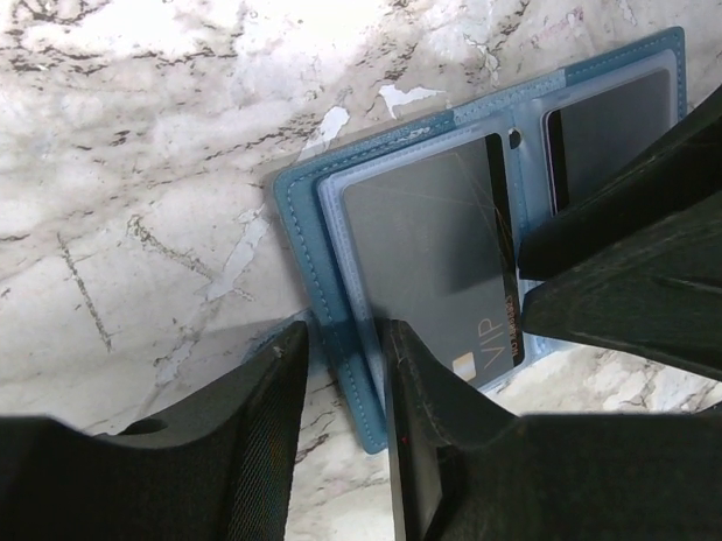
Q1. to line up with the silvery-grey credit card at (x=425, y=211), should the gripper go left or right?
(A) right (B) left
A1. (A) right

Q2. To bring the card holder at (x=545, y=114) to the silvery-grey credit card at (x=425, y=211), should the robot move it toward the left or the right side of the image?
(A) right (B) left
A2. (B) left

Q3. Picture the gripper moving 4 cm forward the way it points: would its fingertips end up past the card holder at (x=545, y=114)?
(A) No (B) Yes
A3. (A) No

